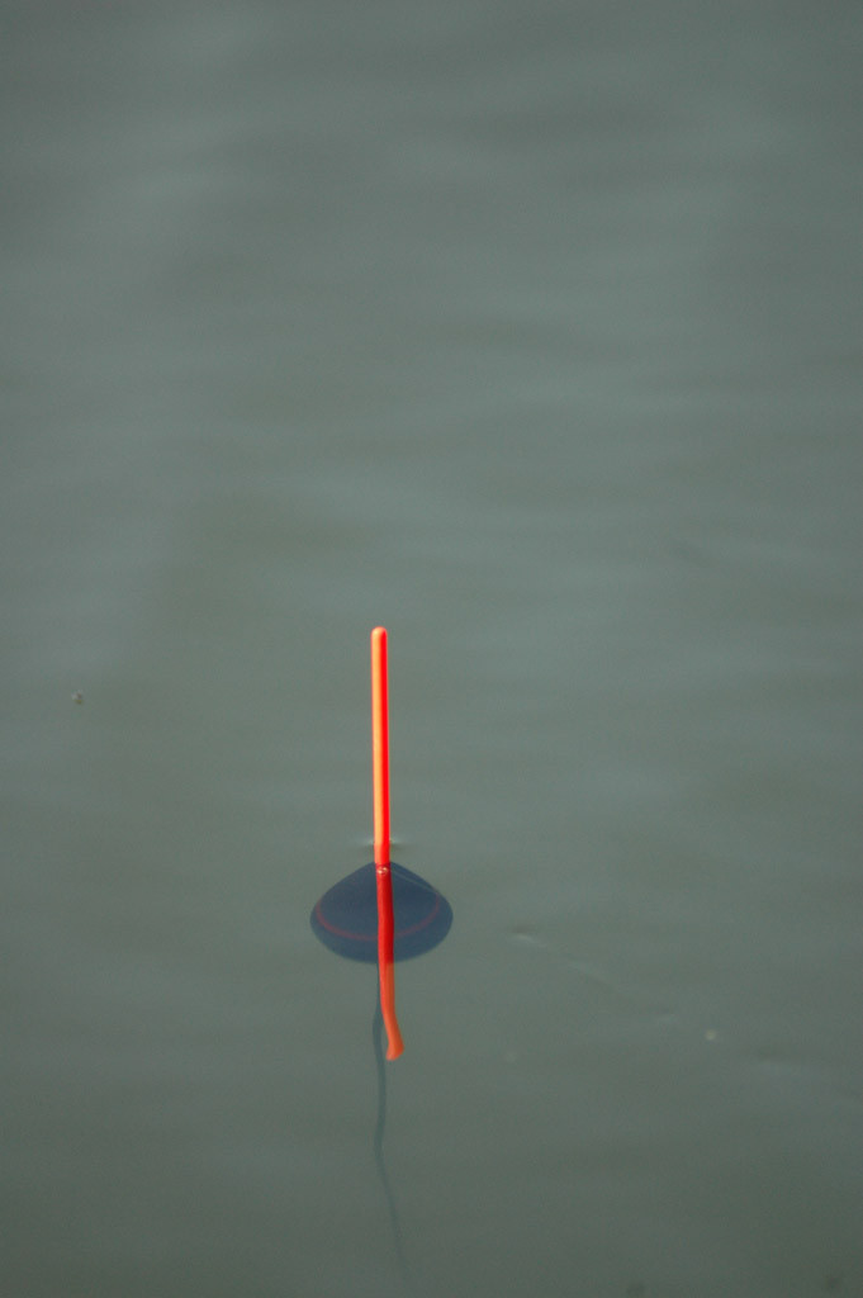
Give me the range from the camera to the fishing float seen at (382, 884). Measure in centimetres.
Approximately 27.7cm.
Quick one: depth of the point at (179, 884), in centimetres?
Approximately 28.6cm.
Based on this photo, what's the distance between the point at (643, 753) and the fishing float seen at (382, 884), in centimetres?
Roughly 5.0cm in a straight line.
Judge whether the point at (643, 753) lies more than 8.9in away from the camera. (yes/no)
yes
